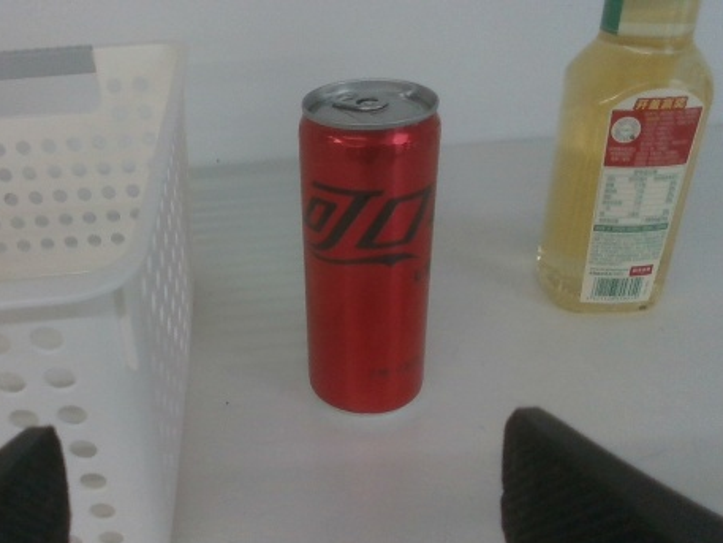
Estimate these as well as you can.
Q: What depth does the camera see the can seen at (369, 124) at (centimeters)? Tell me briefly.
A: The estimated depth of the can seen at (369, 124) from the camera is 25.7 cm.
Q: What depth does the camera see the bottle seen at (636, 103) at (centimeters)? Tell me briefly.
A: The estimated depth of the bottle seen at (636, 103) from the camera is 32.9 cm.
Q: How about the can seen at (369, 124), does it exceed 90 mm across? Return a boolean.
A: False
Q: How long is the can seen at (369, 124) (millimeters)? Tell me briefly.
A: The longest visible dimension of the can seen at (369, 124) is 147 mm.
